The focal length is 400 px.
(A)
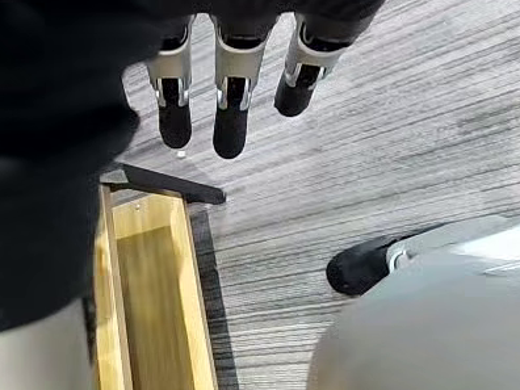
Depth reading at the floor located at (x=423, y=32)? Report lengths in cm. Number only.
56.9
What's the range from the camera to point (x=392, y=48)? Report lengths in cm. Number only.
58.3
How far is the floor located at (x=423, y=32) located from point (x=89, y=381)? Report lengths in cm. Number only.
61.7
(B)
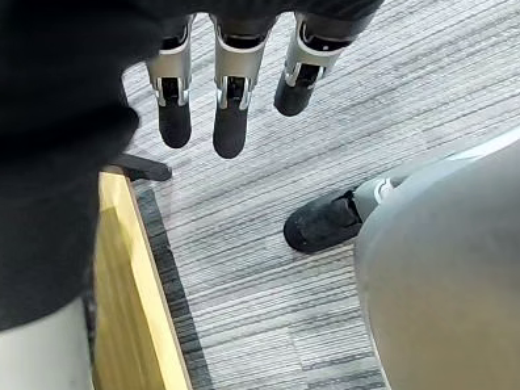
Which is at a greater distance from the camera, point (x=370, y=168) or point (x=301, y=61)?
point (x=370, y=168)
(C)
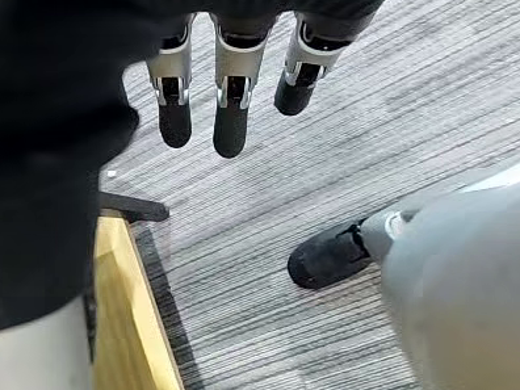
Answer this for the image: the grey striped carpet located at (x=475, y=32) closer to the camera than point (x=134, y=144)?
yes
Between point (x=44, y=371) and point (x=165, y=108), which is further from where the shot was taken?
point (x=165, y=108)
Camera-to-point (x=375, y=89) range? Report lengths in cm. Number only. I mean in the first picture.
58.6
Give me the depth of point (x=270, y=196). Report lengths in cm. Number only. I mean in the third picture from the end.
63.6
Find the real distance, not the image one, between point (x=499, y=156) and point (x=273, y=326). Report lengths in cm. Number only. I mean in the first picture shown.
37.8
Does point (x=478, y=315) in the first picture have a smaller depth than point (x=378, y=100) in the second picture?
yes
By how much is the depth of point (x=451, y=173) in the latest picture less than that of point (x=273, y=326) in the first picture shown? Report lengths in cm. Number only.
10.0
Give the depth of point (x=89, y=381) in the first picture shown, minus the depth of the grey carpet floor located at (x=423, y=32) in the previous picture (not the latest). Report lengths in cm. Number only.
-45.1
